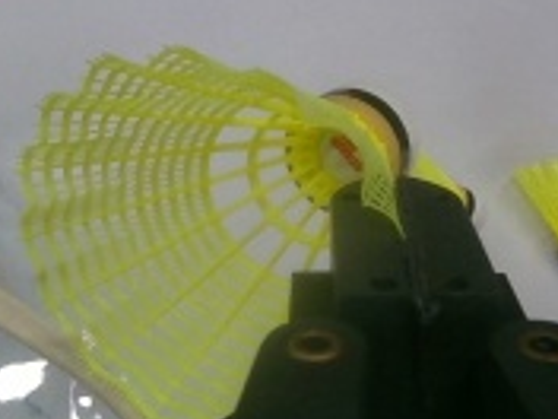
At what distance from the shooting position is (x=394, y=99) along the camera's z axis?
46.0cm

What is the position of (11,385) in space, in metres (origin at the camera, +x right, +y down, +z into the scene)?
(-0.125, 0.083, 0.334)

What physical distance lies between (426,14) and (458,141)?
106 millimetres

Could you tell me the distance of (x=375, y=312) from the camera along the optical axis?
82 millimetres

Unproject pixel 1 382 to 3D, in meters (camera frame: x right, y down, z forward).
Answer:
(-0.130, 0.081, 0.334)

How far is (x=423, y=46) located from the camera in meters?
0.486

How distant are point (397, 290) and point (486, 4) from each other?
1.608ft

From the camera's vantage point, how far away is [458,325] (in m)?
0.078

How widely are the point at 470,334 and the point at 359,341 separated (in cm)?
1.4

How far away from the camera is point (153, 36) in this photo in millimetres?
432

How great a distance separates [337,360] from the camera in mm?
71

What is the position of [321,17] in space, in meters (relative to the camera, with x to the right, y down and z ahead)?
(0.030, -0.133, 0.471)

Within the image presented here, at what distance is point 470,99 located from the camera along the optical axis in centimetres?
47.7

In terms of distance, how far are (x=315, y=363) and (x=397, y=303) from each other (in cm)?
1.6

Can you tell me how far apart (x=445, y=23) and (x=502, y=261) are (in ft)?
0.610

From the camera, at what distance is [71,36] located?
41.7 cm

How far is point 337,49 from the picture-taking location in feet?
1.524
